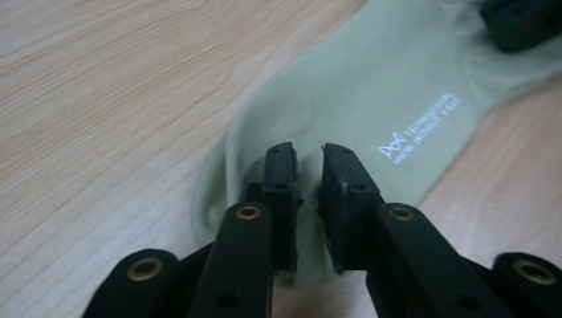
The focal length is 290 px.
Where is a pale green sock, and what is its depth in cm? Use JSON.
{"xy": [389, 93], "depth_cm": 11.2}
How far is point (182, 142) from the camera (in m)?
0.125
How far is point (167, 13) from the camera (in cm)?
15.8
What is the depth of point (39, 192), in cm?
11.5
